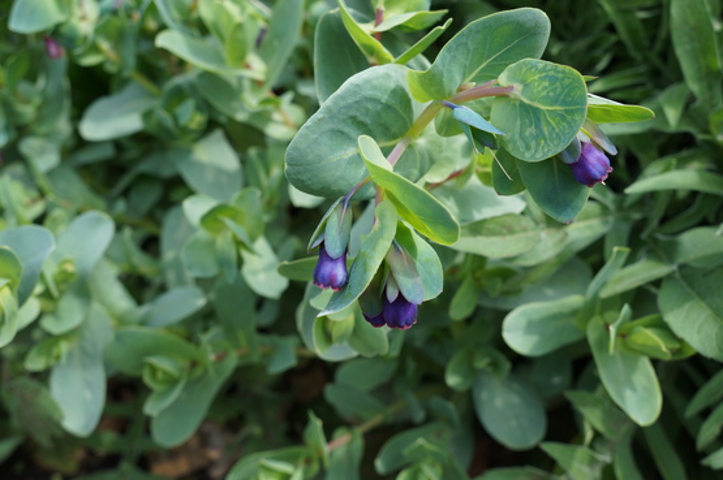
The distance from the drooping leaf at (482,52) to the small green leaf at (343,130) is 5.2 centimetres.
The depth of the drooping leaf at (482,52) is 37.4 centimetres.
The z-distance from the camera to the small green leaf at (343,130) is 36.9 centimetres.
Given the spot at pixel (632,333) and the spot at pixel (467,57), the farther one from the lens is the spot at pixel (632,333).
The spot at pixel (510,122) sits 36.3 centimetres from the camera.
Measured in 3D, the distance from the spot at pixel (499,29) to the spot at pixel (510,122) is 3.1 centimetres.
